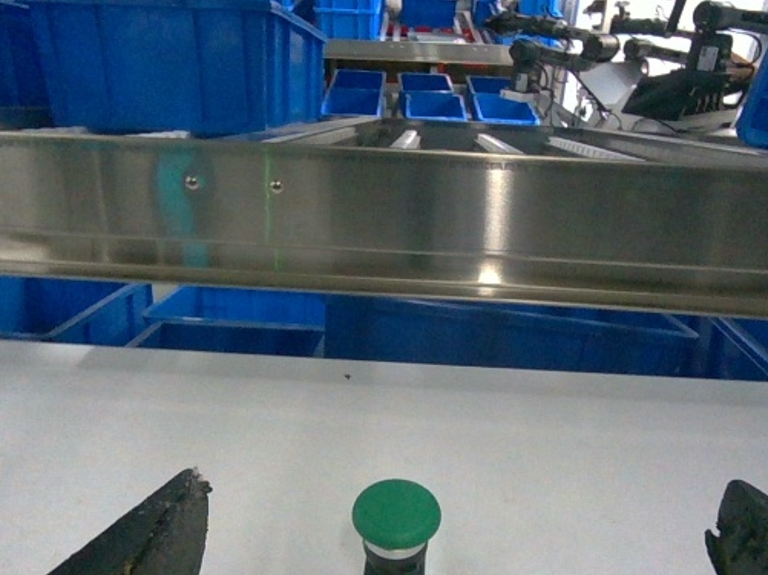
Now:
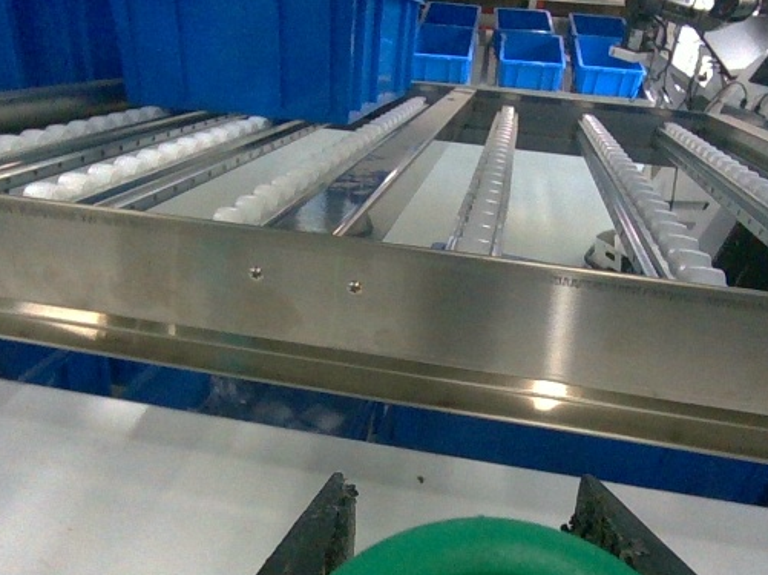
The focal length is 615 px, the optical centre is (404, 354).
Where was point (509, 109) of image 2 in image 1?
[412, 132]
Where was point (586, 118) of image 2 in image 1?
[481, 136]
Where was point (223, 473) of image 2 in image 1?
[168, 384]
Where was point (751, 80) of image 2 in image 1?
[623, 111]
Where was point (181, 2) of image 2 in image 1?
[105, 30]
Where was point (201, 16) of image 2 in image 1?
[124, 42]
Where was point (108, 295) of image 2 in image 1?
[59, 215]
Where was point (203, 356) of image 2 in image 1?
[147, 268]
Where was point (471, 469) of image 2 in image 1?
[391, 367]
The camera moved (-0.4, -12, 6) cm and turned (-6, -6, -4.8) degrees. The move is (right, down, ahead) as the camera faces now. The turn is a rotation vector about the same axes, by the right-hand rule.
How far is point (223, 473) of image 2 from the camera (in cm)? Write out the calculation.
Match in image 1: (168, 384)
Lens distortion: small
With the camera's turn undone = (168, 384) rotated by (6, 6, 4.8) degrees = (240, 303)
Disparity in y = 303 - 473 = -170 px
Pixels from centre = 303 - 354 = -51 px
Depth = (focal length * move down - pixels from centre * move ahead) / disparity = (615 * (-12) - (-51) * 6) / (-170) = (-7380 - (-306)) / (-170) = -7074 / (-170) = 41.6 cm
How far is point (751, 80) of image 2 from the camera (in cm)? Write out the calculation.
Match in image 1: (623, 111)
Lens distortion: small
With the camera's turn undone = (623, 111) rotated by (6, 6, 4.8) degrees = (736, 43)
Disparity in y = 43 - 80 = -37 px
Pixels from centre = 43 - 354 = -311 px
Depth = (focal length * move down - pixels from centre * move ahead) / disparity = (615 * (-12) - (-311) * 6) / (-37) = (-7380 - (-1866)) / (-37) = -5514 / (-37) = 149.0 cm
